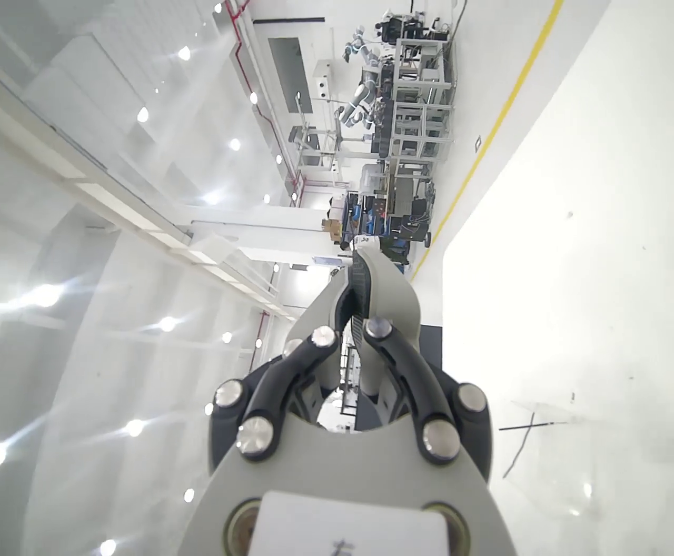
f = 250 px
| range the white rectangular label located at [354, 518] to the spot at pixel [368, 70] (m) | 4.69 |
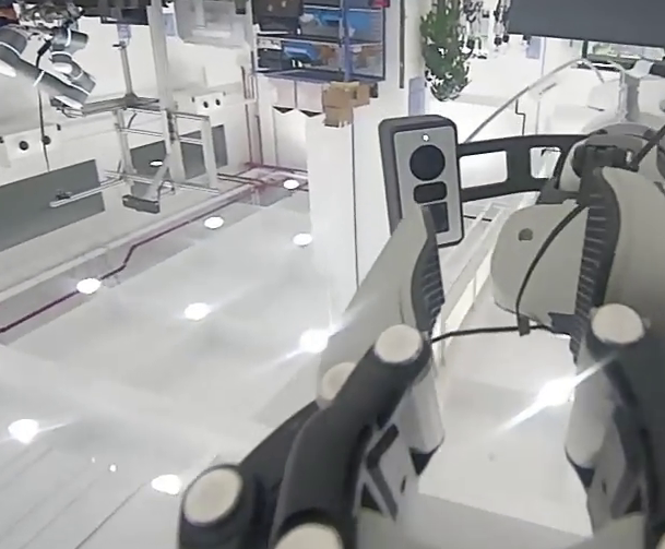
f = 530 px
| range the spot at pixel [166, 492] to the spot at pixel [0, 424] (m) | 1.37 |
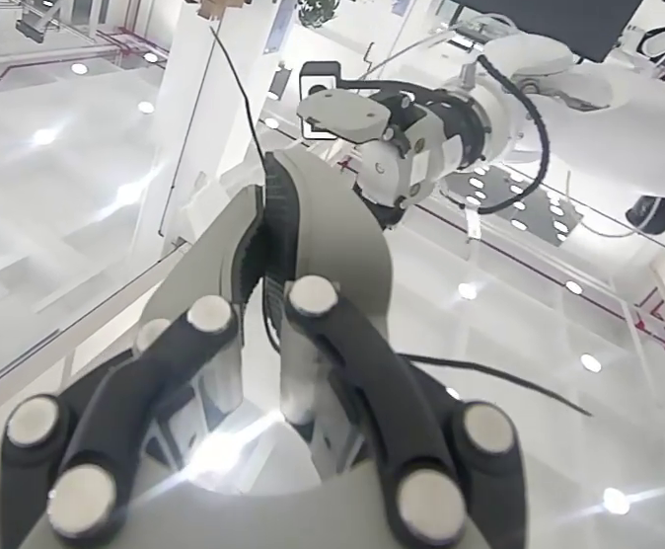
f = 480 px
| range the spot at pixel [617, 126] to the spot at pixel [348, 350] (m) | 0.40 |
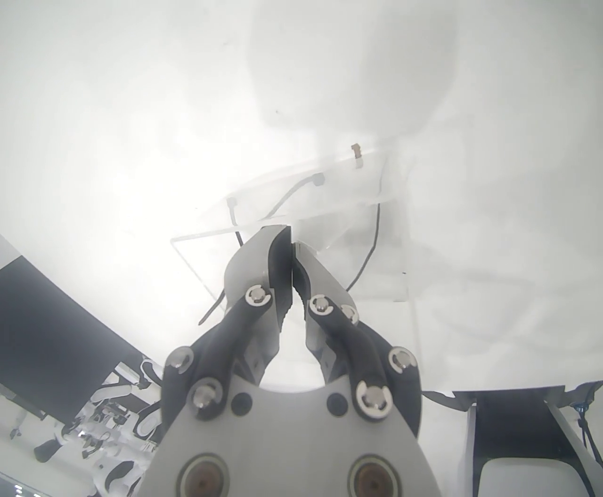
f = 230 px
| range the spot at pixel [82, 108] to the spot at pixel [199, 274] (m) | 0.13 |
